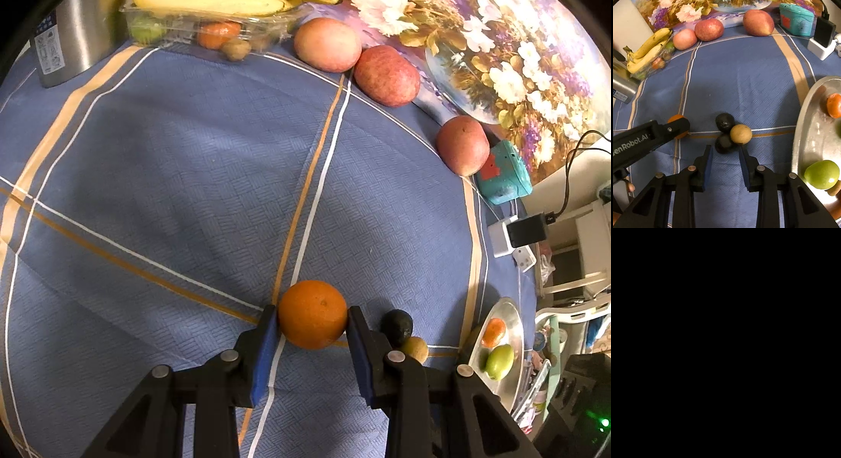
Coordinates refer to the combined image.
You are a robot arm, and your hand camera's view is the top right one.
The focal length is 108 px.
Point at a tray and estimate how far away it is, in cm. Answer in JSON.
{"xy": [802, 112], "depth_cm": 9.7}
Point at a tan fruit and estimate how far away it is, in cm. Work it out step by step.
Pixel: (740, 134)
Edge pixels: (731, 140), (749, 128)
Apparent size = sqrt((749 - 731)^2 + (140 - 128)^2) = 22 px
Real size: about 2.6 cm
Distance from the camera = focal length * real size / apparent size = 108 * 2.6 / 22 = 12.8 cm
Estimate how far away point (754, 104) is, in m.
0.148
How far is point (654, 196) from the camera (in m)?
0.045
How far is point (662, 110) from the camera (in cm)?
20.1
